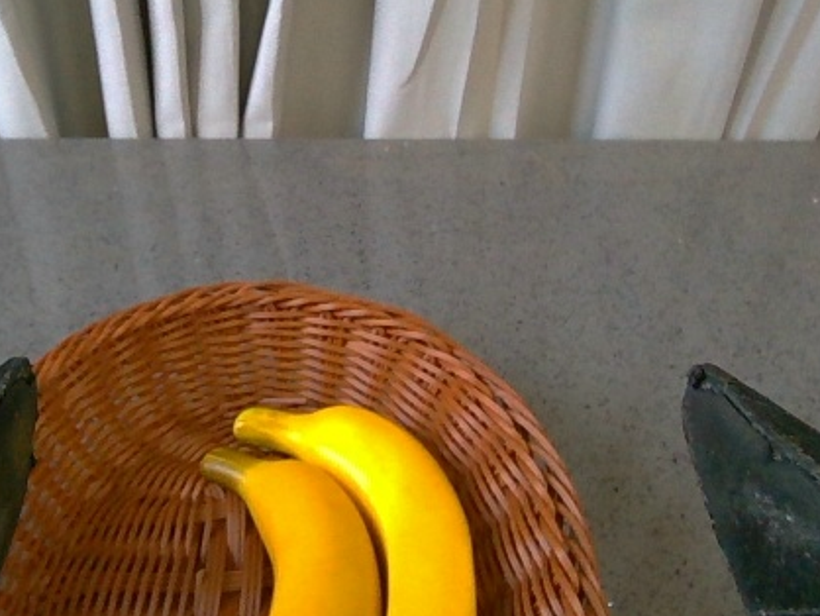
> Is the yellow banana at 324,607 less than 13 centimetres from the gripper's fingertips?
No
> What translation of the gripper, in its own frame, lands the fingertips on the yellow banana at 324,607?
0.1 centimetres to the right, 17.5 centimetres down and 8.2 centimetres forward
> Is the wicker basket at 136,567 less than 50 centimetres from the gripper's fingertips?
Yes
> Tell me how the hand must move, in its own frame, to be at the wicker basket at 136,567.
7.4 centimetres to the left, 21.6 centimetres down and 12.5 centimetres forward
